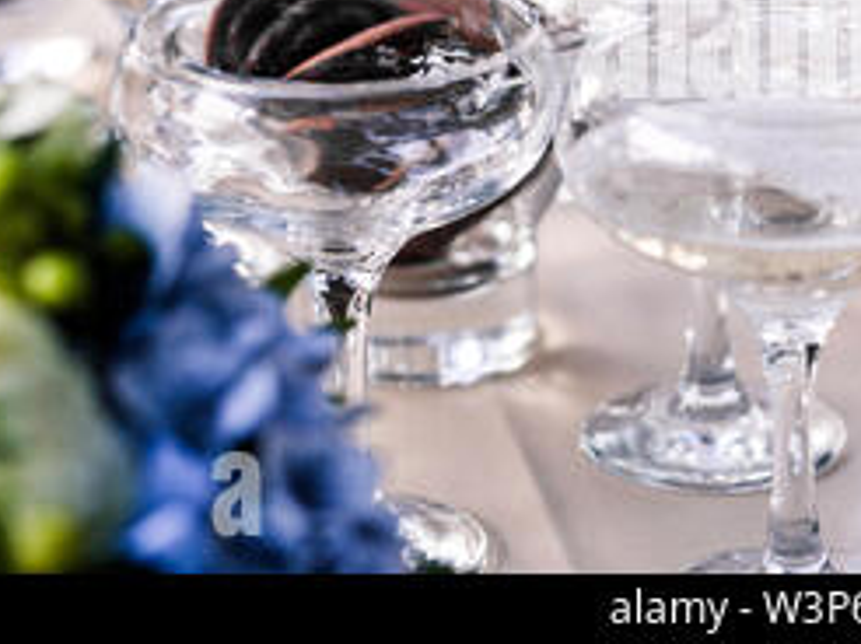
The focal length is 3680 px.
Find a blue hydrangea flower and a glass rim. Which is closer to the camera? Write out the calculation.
Blue hydrangea flower: at (225, 407), depth ~ 64.0 cm
Glass rim: at (813, 5), depth ~ 79.5 cm
Comparison: 64.0 < 79.5
Closer: blue hydrangea flower
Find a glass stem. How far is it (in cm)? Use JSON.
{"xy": [792, 432], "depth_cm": 80.2}
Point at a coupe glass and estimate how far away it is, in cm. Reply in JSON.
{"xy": [351, 155], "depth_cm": 76.4}
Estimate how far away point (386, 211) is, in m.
0.779
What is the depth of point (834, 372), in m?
0.920
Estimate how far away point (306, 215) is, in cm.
77.4
